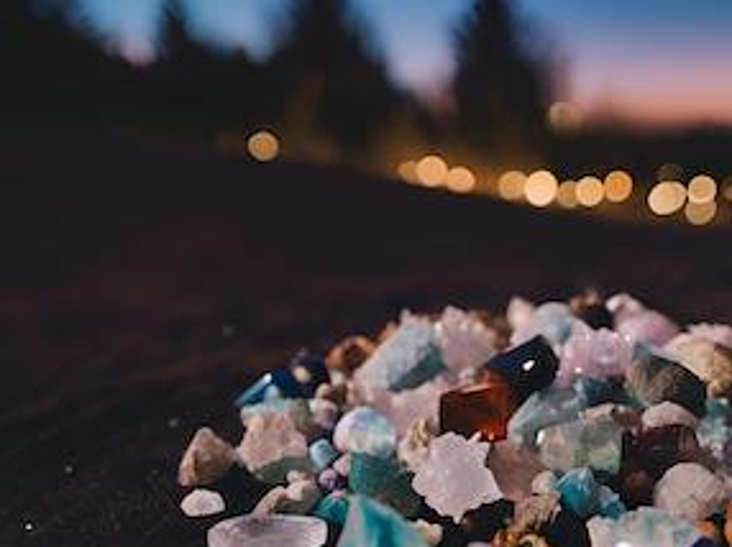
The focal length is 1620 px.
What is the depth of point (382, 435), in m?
0.430
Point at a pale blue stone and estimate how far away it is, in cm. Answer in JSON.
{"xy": [643, 538], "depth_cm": 36.3}
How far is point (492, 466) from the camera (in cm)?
40.3
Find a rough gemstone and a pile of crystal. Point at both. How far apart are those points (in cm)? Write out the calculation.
Rough gemstone: at (264, 540), depth ≈ 38.2 cm
Pile of crystal: at (559, 469), depth ≈ 40.2 cm
Gap in the image plane ≈ 7.2 cm
Depth gap = 40.2 − 38.2 = 2.0 cm
Straight-line distance = √(gap in the image plane² + depth gap²) = √(7.2² + 2.0²) = 7.5 cm
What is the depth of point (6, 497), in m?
0.439
